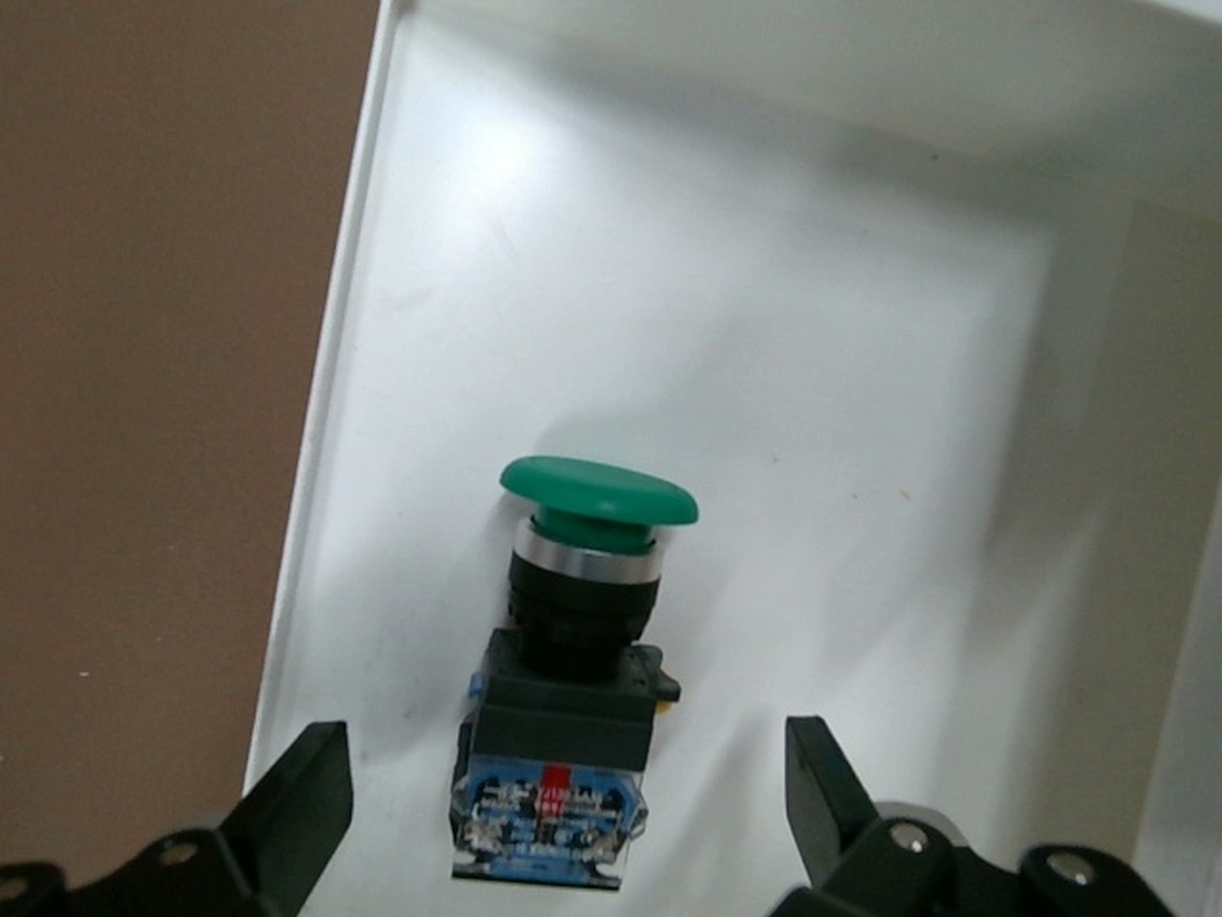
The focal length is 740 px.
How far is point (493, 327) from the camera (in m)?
0.16
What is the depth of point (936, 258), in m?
0.17
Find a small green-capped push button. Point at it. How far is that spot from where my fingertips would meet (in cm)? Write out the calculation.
Where the fingertips would meet: at (566, 730), depth ≈ 16.4 cm
Small green-capped push button: at (600, 507), depth ≈ 13.3 cm
Forward = object depth - fingertip depth = 13.3 - 16.4 = -3.1 cm
Right of the fingertips ≈ 0.8 cm
Down from the fingertips ≈ -5.2 cm
Straight-line distance = √(forward² + right² + down²) = √((-3.1)² + 0.8² + (-5.2)²) = 6.1 cm
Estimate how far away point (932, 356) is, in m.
0.18
